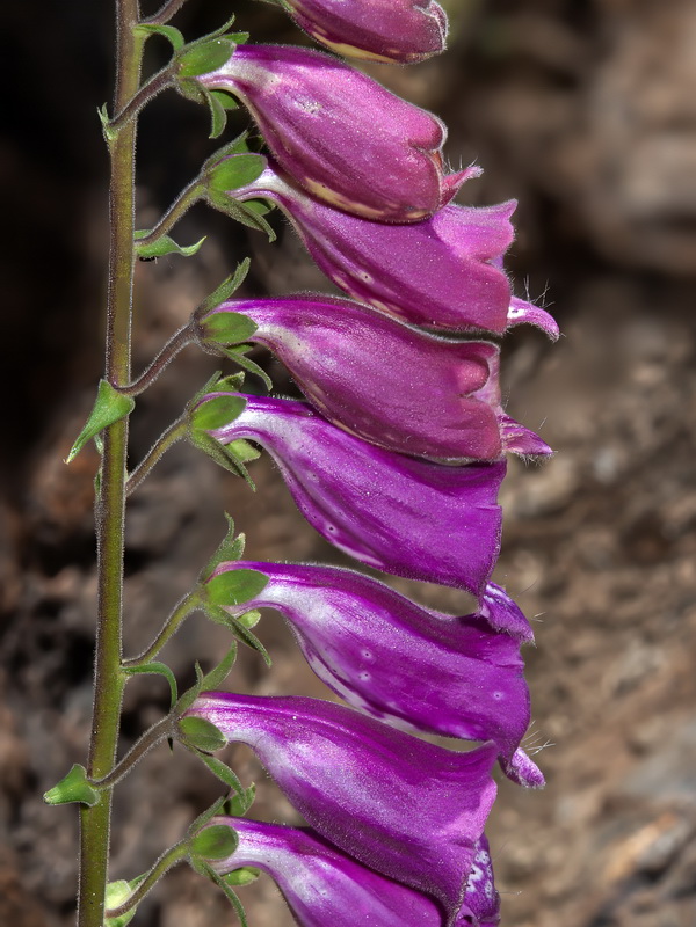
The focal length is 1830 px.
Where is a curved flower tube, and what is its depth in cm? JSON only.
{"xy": [391, 371], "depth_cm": 24.5}
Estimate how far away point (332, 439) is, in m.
0.255
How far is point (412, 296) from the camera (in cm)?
24.2
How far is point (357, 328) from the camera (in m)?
0.247
